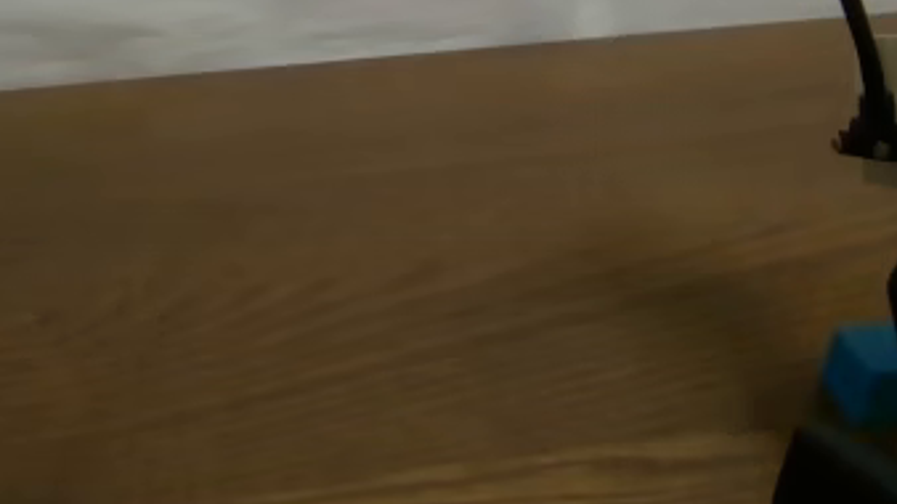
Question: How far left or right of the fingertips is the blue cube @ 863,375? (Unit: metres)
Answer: Probably 0.177 m right.

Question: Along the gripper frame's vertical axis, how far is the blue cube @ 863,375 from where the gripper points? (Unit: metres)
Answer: You'd move 0.138 m down.

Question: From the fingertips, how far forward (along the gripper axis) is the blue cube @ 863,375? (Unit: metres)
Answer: Close to 0.187 m.

